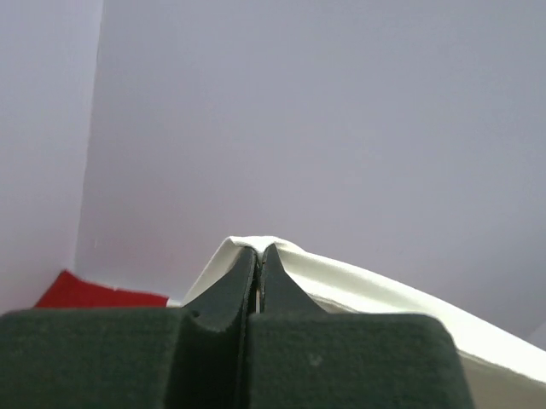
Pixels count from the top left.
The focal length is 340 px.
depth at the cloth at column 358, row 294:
0.161m.
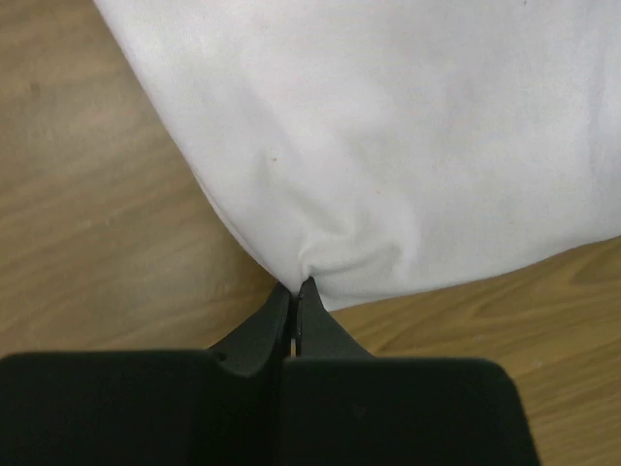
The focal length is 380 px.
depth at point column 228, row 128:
0.124m.
